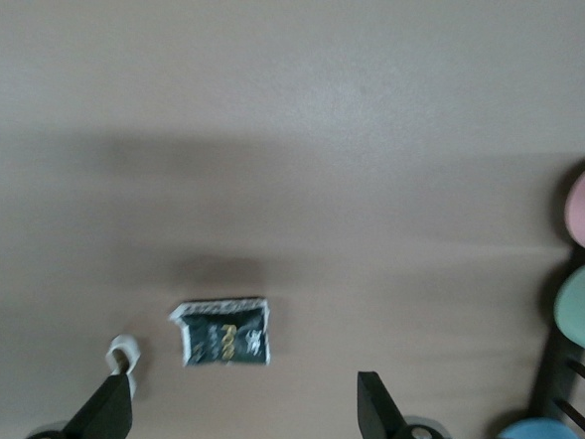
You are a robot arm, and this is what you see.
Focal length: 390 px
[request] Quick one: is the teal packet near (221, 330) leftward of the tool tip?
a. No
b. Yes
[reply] b.
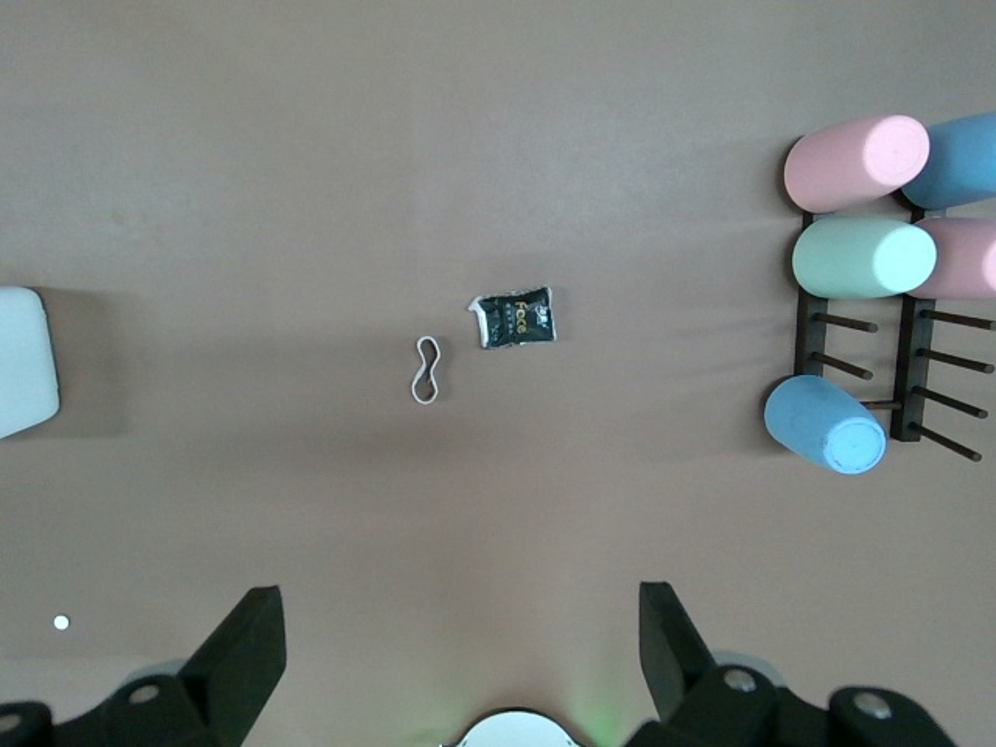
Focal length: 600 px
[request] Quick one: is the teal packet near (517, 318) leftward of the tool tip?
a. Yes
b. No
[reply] b.
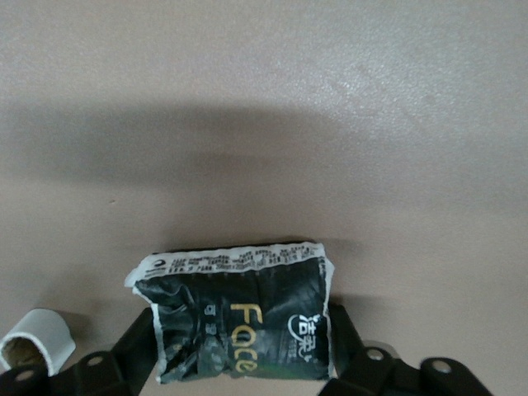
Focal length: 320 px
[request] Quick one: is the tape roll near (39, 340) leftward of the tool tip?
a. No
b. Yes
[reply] b.
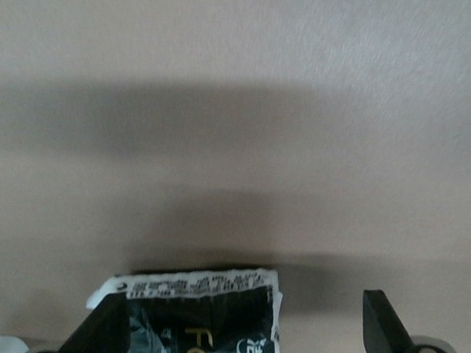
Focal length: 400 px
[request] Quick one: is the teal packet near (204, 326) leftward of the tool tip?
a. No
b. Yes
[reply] b.
